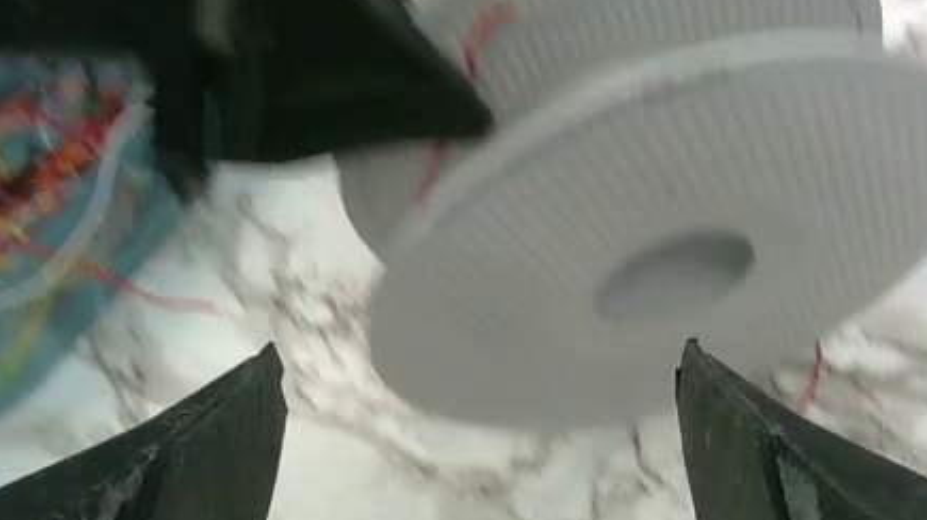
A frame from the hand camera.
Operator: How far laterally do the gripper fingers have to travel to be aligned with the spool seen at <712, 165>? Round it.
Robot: For the spool seen at <712, 165>: 6 cm right.
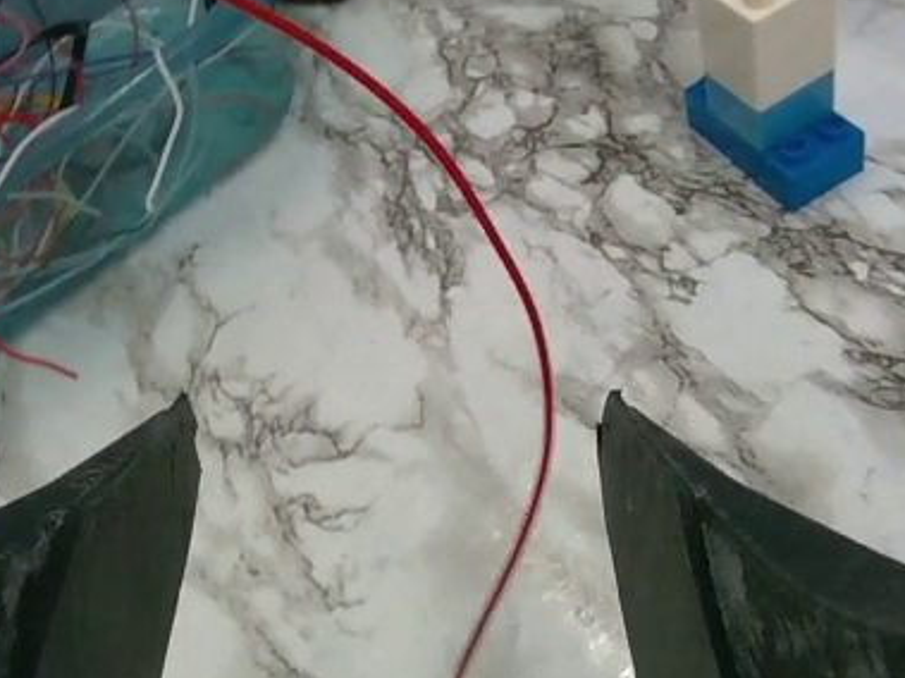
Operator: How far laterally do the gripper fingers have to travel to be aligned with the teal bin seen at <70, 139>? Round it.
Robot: For the teal bin seen at <70, 139>: 13 cm left.
